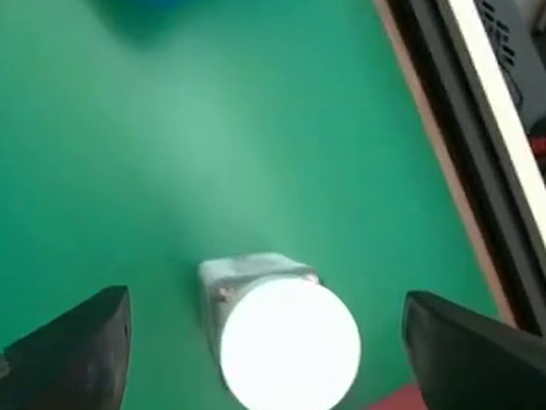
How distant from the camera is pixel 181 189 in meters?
0.260

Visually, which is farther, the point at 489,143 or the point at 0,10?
the point at 489,143

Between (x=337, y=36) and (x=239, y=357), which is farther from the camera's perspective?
(x=337, y=36)

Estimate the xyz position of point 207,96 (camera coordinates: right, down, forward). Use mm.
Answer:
(-34, -55, 264)

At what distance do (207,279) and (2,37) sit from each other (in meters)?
0.155

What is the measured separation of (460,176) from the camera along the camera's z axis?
28.9 centimetres

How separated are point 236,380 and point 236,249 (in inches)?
4.46

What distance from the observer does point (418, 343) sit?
106mm

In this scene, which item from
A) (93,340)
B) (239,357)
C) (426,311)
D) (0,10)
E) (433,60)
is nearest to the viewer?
(93,340)

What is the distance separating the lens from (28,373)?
0.064 meters

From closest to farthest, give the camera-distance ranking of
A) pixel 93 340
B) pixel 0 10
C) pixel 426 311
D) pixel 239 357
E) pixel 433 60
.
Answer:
1. pixel 93 340
2. pixel 426 311
3. pixel 239 357
4. pixel 0 10
5. pixel 433 60

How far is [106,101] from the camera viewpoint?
25.3cm

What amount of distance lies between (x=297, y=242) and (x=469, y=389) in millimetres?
185

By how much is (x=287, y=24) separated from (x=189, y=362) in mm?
180

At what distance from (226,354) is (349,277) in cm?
13.1

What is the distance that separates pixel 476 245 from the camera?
0.952 ft

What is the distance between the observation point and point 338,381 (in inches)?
6.36

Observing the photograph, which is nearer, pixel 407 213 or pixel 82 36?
pixel 82 36

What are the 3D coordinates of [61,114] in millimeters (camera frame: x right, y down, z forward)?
(-104, -45, 249)

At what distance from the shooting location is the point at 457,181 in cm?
28.8

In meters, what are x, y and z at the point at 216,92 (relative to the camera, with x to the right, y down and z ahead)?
(-0.029, -0.057, 0.265)

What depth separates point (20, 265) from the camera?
24.3 centimetres
